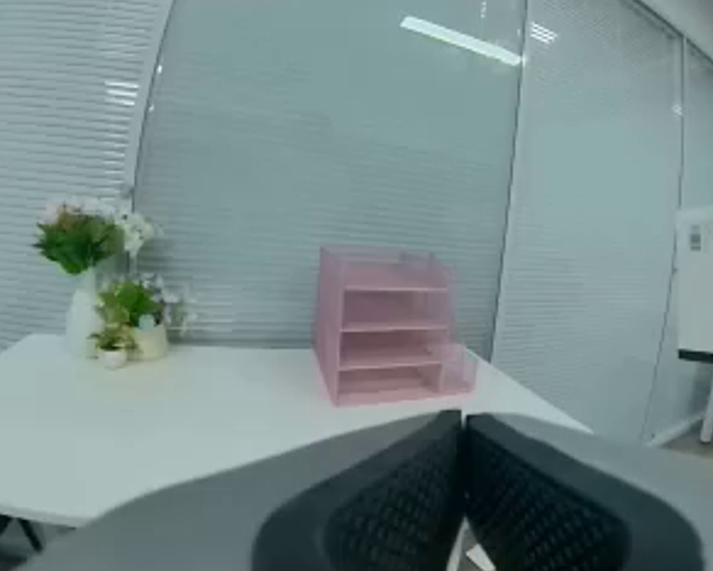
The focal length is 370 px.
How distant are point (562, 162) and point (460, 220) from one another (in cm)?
51.1

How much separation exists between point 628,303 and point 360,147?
1.389 m

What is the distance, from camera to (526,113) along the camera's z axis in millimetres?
1106

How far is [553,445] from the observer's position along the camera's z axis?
80 mm

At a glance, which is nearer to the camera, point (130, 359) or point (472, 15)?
point (130, 359)

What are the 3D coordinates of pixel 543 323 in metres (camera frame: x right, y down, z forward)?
(0.694, 0.160, 1.272)

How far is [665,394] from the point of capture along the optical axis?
161.4 cm

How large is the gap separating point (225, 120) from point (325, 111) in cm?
26.8

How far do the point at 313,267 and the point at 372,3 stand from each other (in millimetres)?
805

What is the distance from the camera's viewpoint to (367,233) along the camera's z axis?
3.498 feet

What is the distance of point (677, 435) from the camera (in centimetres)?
172.7

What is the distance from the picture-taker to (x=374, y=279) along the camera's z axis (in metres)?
0.789

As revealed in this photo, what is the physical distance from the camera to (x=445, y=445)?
9.6cm

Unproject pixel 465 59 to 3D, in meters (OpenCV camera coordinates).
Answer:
(0.321, -0.737, 1.024)

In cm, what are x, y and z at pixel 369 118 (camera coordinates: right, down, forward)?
(2.2, -47.8, 100.4)

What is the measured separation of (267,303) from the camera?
104.0 cm

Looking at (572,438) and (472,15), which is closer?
(572,438)

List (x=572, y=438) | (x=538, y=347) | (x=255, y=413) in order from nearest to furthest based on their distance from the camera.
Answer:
(x=572, y=438), (x=255, y=413), (x=538, y=347)

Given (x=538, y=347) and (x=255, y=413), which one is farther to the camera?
(x=538, y=347)

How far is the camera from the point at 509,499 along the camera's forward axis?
3.27 inches

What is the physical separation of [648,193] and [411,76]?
1269 mm

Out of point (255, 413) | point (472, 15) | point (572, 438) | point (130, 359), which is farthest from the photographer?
point (472, 15)

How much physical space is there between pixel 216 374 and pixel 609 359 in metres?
1.557
